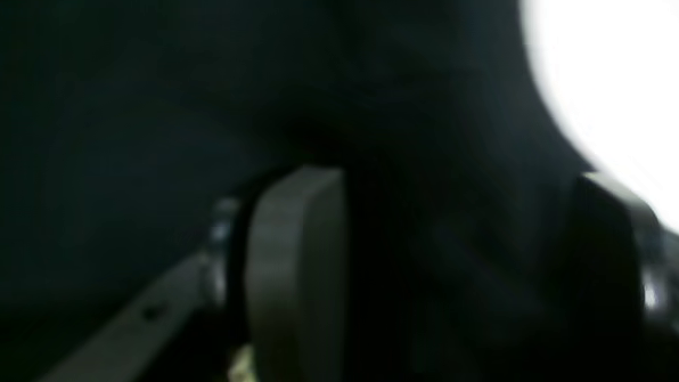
> Could you check if point (52,210) is closer to the camera than 0.3m? Return JSON.
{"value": true}
> What distance separates the point at (63,89) from the camera? (Unit: m) Return JSON.
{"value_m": 0.177}
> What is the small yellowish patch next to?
The yellowish patch is next to the grey gripper finger.
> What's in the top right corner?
A bright white shape with a curved edge
> Please tell me the depth of point (31,161) as seen from the camera. (Unit: m) Return JSON.
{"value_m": 0.176}
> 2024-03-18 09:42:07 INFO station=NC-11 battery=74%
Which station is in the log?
NC-11
> distance point (48,163) and the point at (63,89)
(Unit: m) Return JSON.
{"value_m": 0.019}
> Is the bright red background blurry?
The background isn't red; it's nearly black, and blurry.
